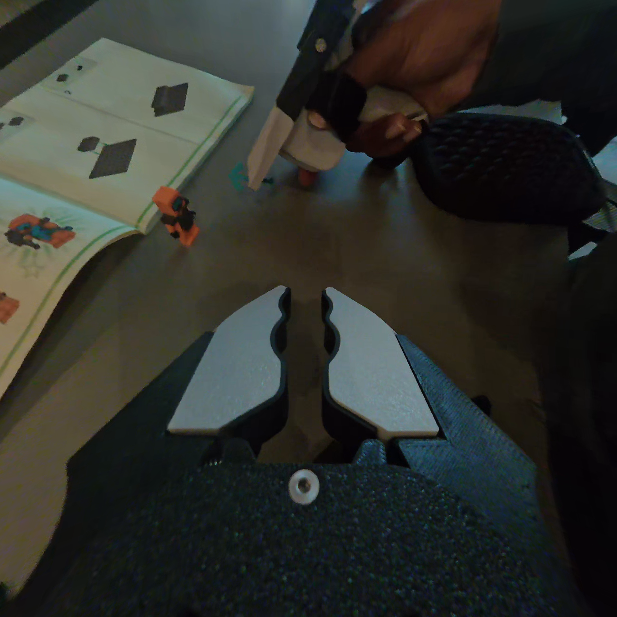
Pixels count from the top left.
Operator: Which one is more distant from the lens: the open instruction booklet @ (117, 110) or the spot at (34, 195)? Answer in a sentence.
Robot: Comparing how far the open instruction booklet @ (117, 110) and the spot at (34, 195) are from the camera, the farther is the open instruction booklet @ (117, 110).
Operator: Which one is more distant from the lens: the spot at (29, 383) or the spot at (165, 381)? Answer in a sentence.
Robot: Comparing how far the spot at (29, 383) and the spot at (165, 381) are from the camera, the farther is the spot at (29, 383).
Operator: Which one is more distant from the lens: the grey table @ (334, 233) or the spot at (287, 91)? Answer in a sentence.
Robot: Comparing how far the grey table @ (334, 233) and the spot at (287, 91) are from the camera, the farther is the grey table @ (334, 233).
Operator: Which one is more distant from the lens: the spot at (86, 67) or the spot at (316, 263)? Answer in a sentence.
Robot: Comparing how far the spot at (86, 67) and the spot at (316, 263) are from the camera, the farther is the spot at (86, 67).
